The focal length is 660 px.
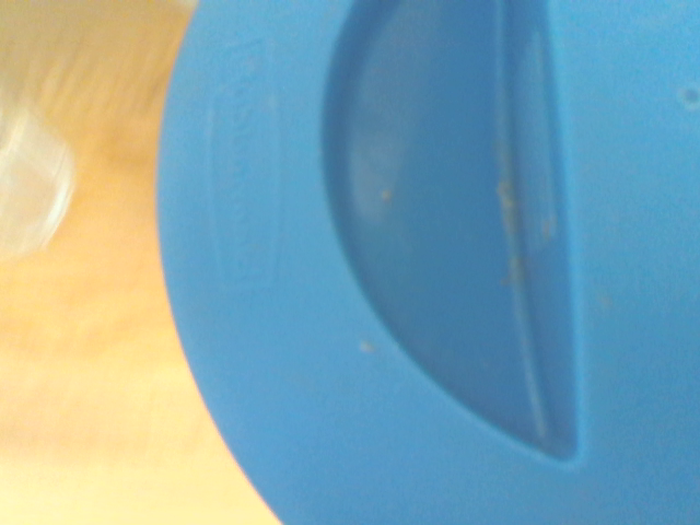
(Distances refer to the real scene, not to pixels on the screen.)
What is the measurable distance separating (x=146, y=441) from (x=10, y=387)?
0.284 ft

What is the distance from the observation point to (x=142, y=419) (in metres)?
0.375

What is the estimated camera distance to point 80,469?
0.372 m

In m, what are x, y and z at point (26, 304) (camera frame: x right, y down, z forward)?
(-0.191, 0.028, 0.393)

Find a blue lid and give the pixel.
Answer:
(439, 264)

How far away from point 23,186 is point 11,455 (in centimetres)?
15.7

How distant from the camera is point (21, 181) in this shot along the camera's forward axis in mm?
406

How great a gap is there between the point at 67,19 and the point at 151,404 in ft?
0.814

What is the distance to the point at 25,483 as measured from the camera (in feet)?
1.223

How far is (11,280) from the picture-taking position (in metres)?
0.396

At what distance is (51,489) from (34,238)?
14.5 centimetres

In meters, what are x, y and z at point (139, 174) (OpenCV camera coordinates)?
(-0.128, -0.050, 0.404)

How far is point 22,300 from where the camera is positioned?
0.394 meters

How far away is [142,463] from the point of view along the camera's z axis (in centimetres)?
37.1

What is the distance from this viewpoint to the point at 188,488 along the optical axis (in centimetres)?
36.7
